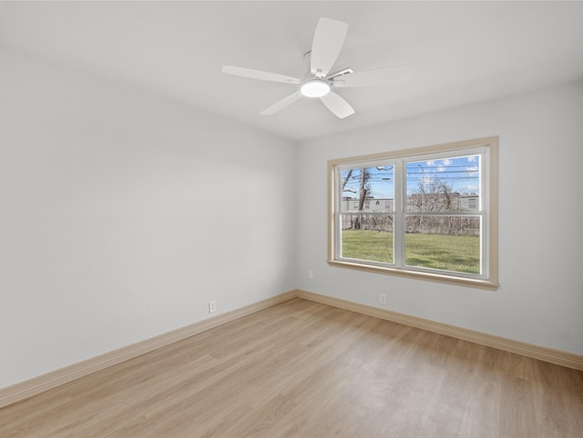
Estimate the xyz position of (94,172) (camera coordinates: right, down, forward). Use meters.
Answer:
(-1.68, -0.39, 2.28)

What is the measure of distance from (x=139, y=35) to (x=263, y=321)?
3022mm

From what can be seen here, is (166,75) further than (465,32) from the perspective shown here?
Yes

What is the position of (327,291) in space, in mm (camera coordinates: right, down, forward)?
(539, 1098, 4015)

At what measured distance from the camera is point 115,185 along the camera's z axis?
2.39 meters

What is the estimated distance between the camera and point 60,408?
72.2 inches

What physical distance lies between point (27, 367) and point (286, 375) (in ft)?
6.31

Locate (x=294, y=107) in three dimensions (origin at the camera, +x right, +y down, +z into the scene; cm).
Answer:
(3, -123, 292)

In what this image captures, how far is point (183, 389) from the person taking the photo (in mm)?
2046

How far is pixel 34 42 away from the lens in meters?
1.85

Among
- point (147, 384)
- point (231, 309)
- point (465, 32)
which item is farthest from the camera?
point (231, 309)

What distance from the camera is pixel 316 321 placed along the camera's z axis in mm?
3337

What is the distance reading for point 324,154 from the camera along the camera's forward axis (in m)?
4.07

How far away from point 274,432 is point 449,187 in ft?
9.81

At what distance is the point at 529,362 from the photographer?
241cm

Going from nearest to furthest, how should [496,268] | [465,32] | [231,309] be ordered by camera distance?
[465,32] < [496,268] < [231,309]

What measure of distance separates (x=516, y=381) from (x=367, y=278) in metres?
1.74

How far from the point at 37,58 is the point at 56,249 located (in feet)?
4.76

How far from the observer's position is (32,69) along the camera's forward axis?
6.52 feet

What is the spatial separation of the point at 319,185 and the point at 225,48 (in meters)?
2.49

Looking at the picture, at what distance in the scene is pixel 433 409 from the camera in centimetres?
182

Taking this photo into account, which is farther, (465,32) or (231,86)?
(231,86)

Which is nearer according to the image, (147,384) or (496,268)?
(147,384)
